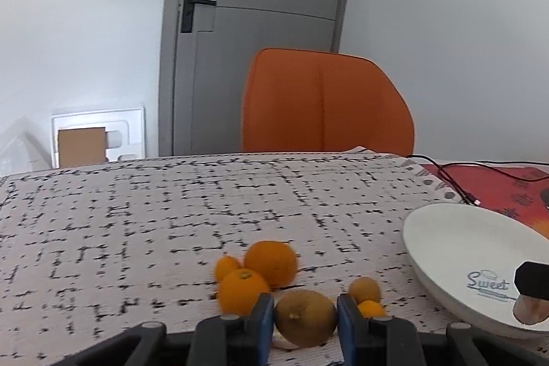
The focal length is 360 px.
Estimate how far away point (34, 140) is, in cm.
130.9
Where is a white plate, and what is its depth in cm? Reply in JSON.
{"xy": [465, 252], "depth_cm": 35.7}
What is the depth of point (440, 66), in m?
1.124
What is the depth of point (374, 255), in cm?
34.6
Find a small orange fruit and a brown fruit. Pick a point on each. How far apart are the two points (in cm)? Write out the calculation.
Small orange fruit: pixel (240, 290), depth: about 23.9 cm
Brown fruit: pixel (304, 316), depth: about 13.2 cm
Difference across the image: about 4.7 cm
Depth difference = 23.9 - 13.2 = 10.7 cm
Total distance = sqrt(difference across the image^2 + depth difference^2) = sqrt(4.7^2 + 10.7^2) = 11.7 cm
